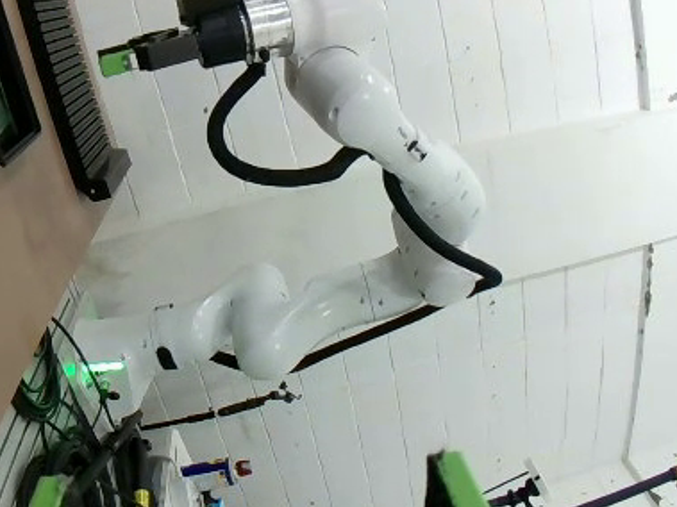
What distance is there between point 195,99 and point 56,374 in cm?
127.8

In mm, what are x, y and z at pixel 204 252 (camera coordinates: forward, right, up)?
(2238, -472, 4)

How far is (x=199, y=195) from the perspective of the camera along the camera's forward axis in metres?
2.163

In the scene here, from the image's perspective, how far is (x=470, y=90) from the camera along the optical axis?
2.106 m

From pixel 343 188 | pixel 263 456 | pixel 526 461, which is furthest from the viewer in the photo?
pixel 526 461

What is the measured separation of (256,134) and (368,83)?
1.443m

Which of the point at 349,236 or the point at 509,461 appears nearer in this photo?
the point at 349,236

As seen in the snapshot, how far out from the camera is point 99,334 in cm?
106.9

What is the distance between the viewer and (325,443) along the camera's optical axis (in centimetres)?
270.3

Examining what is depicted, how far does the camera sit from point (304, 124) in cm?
209.9

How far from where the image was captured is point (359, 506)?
2.897 metres

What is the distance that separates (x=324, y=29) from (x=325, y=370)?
195.3 centimetres

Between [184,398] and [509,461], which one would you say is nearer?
[184,398]

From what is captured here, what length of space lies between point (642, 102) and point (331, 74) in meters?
1.919

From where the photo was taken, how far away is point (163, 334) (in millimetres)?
1081

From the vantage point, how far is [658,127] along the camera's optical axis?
2.224 m

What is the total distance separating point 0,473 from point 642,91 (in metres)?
2.316

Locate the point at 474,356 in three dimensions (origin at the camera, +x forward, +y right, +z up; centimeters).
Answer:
(258.4, 56.3, -41.7)

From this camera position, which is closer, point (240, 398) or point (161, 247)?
point (161, 247)

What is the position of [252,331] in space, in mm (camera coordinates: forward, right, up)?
(1050, -141, -128)

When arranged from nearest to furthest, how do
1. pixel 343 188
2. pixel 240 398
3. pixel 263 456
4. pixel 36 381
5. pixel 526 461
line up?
pixel 36 381, pixel 343 188, pixel 240 398, pixel 263 456, pixel 526 461

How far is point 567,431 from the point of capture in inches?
112.68

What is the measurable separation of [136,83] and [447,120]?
3.425 ft
